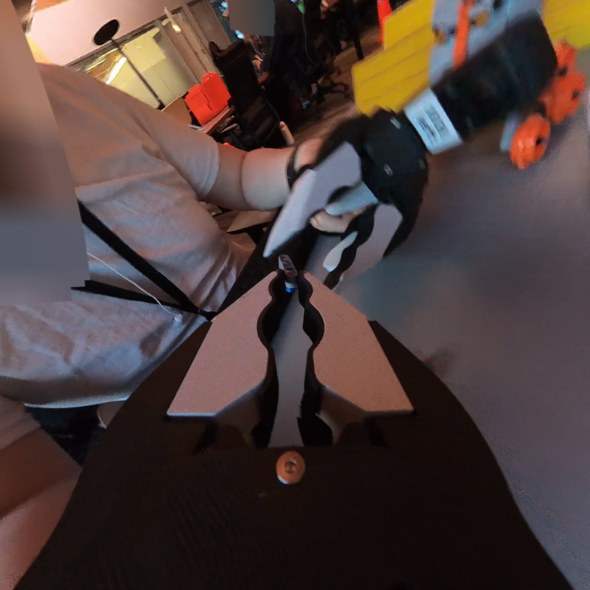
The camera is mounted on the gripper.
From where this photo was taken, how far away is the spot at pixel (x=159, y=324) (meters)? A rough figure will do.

From the viewpoint of this photo, the spot at pixel (x=159, y=324) is 0.32 m away.

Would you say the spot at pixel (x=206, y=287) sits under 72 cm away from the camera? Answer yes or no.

Yes.

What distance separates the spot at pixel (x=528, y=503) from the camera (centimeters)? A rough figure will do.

The estimated depth of the spot at pixel (x=528, y=503) from the camera is 12 cm.

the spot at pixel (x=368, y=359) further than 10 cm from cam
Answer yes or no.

No.

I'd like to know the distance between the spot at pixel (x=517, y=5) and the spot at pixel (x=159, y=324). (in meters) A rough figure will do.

Measured point to point, the spot at pixel (x=517, y=5) and the spot at pixel (x=159, y=324) are 0.44 m apart.

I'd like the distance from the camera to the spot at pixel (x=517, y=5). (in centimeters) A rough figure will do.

Seen from the camera, the spot at pixel (x=517, y=5) lies at a depth of 18 cm.

